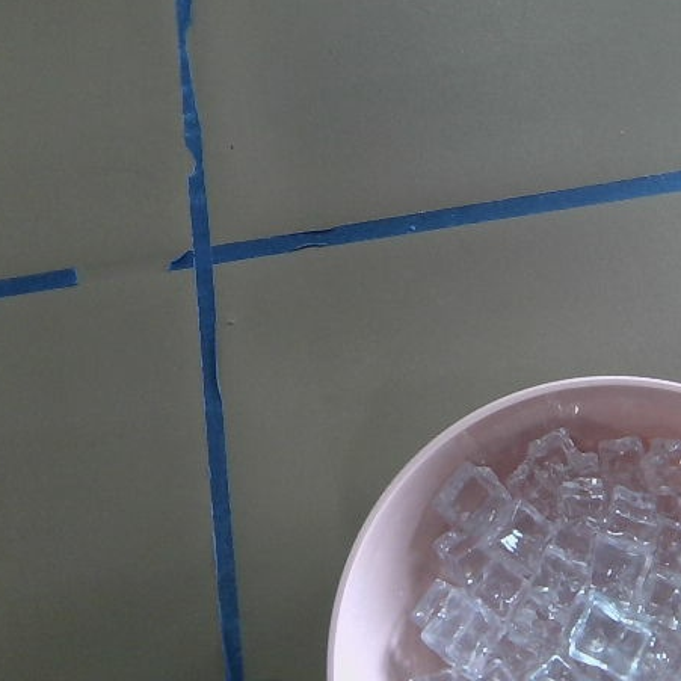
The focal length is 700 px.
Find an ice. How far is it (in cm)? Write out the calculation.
Pixel: (609, 636)
Edges: (575, 622), (645, 648)
Size in pixels = √((645 − 575)² + (648 − 622)²) = 75 px
Actual size ≈ 2.9 cm
Distance from the camera = focal length × actual size / size in pixels = 700 × 2.9 / 75 = 27.1 cm
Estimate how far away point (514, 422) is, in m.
0.274
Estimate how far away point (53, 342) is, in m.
0.380
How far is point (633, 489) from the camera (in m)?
0.301
